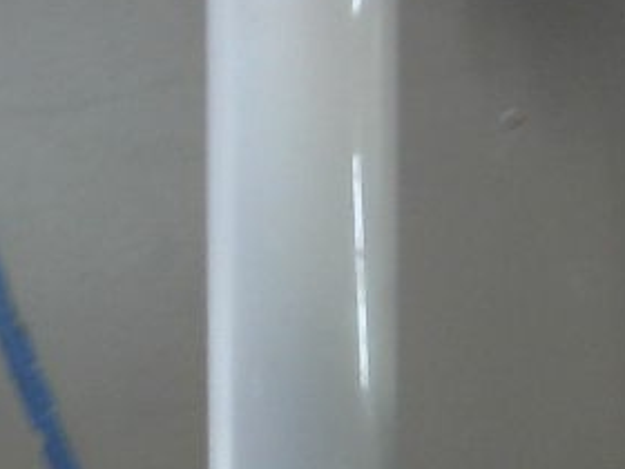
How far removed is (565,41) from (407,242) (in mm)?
69

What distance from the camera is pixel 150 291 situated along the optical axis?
0.981 feet

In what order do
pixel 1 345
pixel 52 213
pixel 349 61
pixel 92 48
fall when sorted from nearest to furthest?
pixel 349 61 < pixel 92 48 < pixel 52 213 < pixel 1 345

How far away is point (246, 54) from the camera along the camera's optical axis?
0.121 m

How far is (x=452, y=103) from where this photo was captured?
0.272 meters

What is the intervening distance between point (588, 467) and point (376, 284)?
0.741 feet

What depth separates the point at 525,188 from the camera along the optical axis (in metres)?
0.284

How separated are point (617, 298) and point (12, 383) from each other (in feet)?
0.592

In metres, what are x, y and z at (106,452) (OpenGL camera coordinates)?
(-0.065, -0.069, -0.327)

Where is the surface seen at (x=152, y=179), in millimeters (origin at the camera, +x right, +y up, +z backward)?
(-44, 15, -282)

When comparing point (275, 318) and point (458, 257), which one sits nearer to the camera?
point (275, 318)

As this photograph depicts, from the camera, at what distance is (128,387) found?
1.032 feet

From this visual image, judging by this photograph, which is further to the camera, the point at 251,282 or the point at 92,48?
the point at 92,48

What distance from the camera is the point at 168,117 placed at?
273 millimetres

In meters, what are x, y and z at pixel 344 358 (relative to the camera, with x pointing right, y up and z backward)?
(0.004, -0.015, -0.125)

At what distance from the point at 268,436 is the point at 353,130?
0.125 ft

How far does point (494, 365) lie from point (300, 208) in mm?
201

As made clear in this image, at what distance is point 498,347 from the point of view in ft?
1.011

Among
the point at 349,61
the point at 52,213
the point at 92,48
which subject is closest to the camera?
the point at 349,61

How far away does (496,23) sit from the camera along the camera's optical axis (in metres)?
0.262

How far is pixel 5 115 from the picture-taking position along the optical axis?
27.2cm

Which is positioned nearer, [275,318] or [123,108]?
[275,318]

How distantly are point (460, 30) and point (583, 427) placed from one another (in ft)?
0.433
